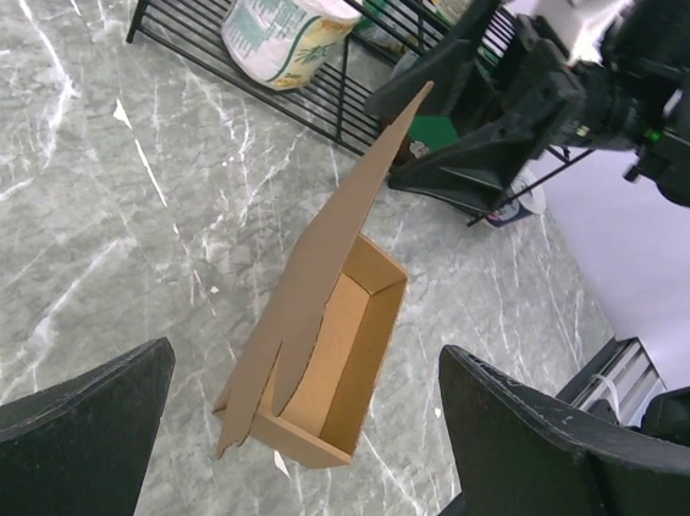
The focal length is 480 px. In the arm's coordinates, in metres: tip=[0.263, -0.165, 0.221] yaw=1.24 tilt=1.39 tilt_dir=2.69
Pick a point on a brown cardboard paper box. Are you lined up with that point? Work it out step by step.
Brown cardboard paper box: at (349, 283)
Going straight down, the gripper lands at: (137, 444)
Error right in the picture ≈ 0.162 m
Error up in the picture ≈ 0.162 m
Picture right, in the arm's axes = (cos(yaw), sin(yaw)) = (cos(1.24), sin(1.24)) = (0.325, 0.946)
Picture up, in the arm's axes = (-sin(yaw), cos(yaw)) = (-0.946, 0.325)
Move = error right * picture right + error up * picture up = 0.162 * (0.325, 0.946) + 0.162 * (-0.946, 0.325) = (-0.101, 0.206) m
New position = tip + move = (0.263, -0.165) + (-0.101, 0.206) = (0.162, 0.041) m
Distance to move = sqrt((-0.101)^2 + 0.206^2) = 0.229 m
Lined up (within 0.02 m)? 0.229 >= 0.02, so no
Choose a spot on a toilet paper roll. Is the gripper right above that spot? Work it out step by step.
Toilet paper roll: at (279, 42)
Going straight down, the gripper lands at: (137, 444)
Error right in the picture ≈ 0.039 m
Error up in the picture ≈ 0.335 m
Picture right, in the arm's axes = (cos(yaw), sin(yaw)) = (cos(1.24), sin(1.24)) = (0.325, 0.946)
Picture up, in the arm's axes = (-sin(yaw), cos(yaw)) = (-0.946, 0.325)
Move = error right * picture right + error up * picture up = 0.039 * (0.325, 0.946) + 0.335 * (-0.946, 0.325) = (-0.304, 0.146) m
New position = tip + move = (0.263, -0.165) + (-0.304, 0.146) = (-0.041, -0.019) m
Distance to move = sqrt((-0.304)^2 + 0.146^2) = 0.337 m
Lined up (within 0.02 m)? 0.337 >= 0.02, so no
